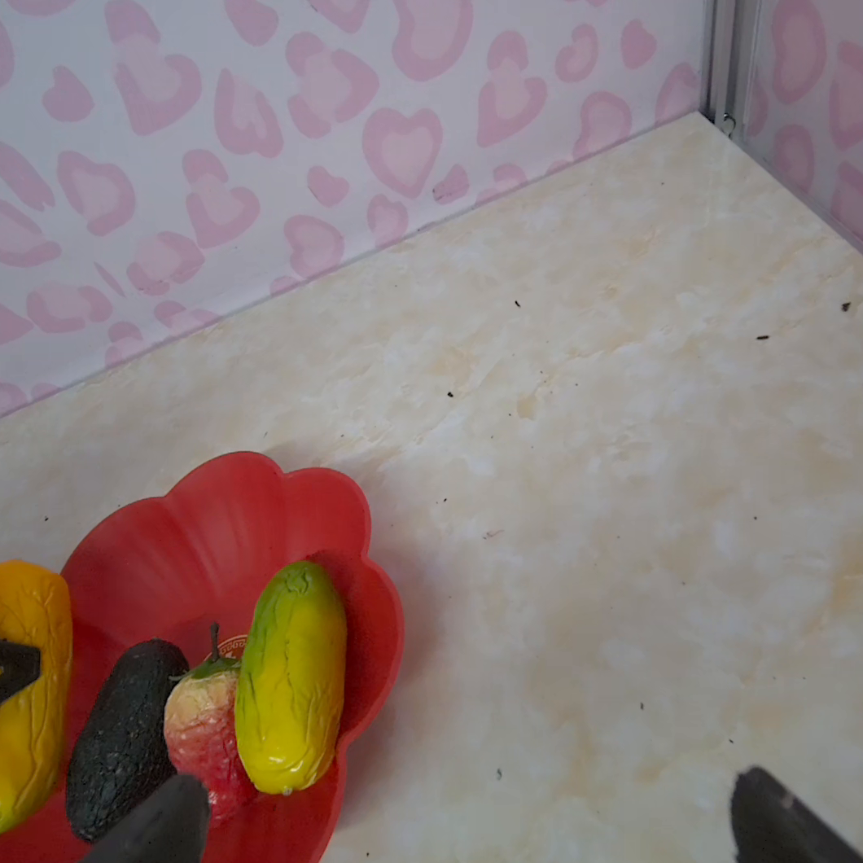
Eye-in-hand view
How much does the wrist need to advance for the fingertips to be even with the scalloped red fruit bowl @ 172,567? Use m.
roughly 0.243 metres
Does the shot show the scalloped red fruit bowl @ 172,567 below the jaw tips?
no
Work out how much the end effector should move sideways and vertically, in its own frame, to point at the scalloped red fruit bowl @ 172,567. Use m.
left 0.190 metres and down 0.120 metres
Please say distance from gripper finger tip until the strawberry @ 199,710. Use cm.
roughly 22.1 centimetres
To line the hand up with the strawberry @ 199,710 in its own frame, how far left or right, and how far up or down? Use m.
left 0.126 metres and down 0.123 metres
